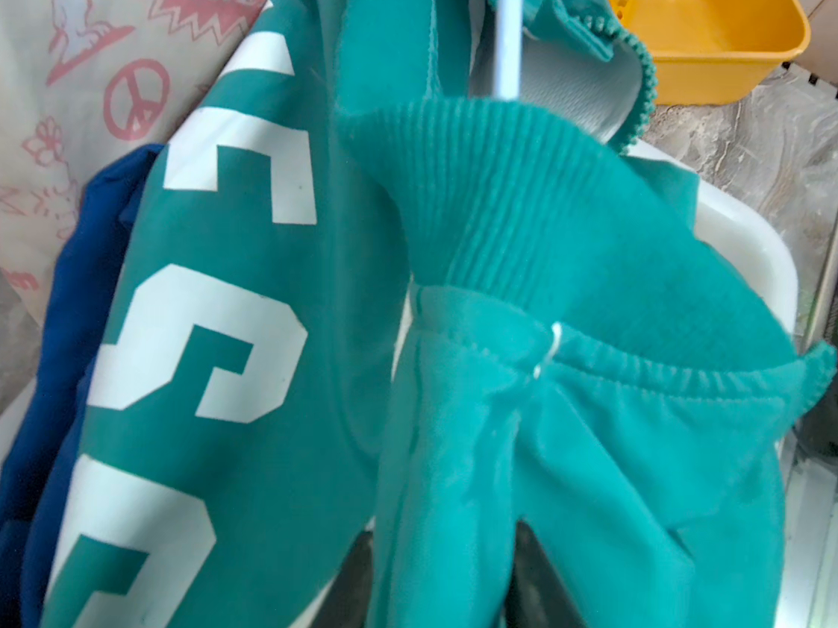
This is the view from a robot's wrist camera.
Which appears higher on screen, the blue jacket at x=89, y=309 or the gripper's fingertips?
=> the blue jacket at x=89, y=309
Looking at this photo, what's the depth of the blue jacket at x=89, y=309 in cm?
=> around 17.0 centimeters
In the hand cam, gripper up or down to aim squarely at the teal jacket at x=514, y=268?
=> up
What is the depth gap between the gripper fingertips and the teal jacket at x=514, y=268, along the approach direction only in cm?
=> around 1.4 centimeters
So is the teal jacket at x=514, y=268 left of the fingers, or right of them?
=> right
